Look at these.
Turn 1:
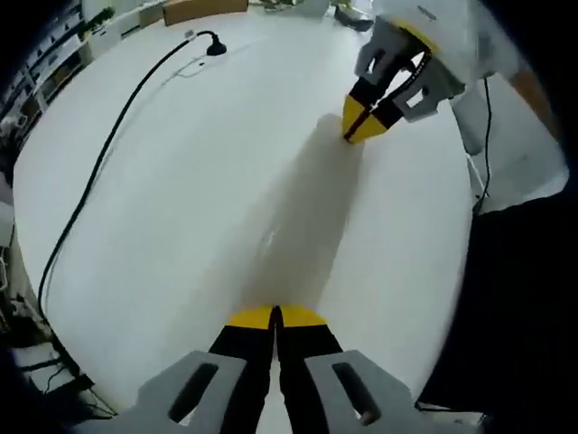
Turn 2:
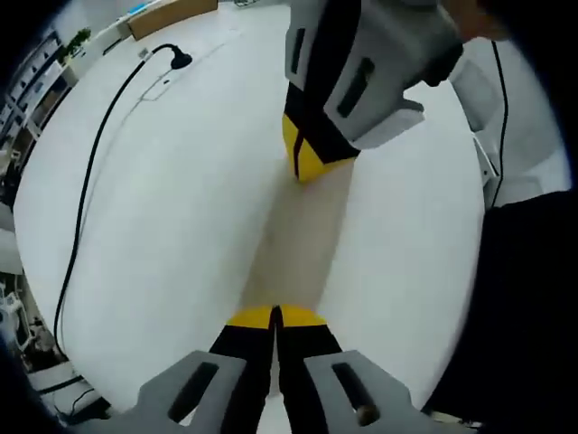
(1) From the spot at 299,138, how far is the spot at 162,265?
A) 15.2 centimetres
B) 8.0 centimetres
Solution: A
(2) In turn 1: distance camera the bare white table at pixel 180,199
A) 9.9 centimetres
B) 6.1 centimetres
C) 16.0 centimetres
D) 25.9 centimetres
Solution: C
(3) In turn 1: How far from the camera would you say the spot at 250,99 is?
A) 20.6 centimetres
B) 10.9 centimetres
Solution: A
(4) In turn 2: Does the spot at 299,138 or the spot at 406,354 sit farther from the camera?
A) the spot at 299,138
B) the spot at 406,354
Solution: B
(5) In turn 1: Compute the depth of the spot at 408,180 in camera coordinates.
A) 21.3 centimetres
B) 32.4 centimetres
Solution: A
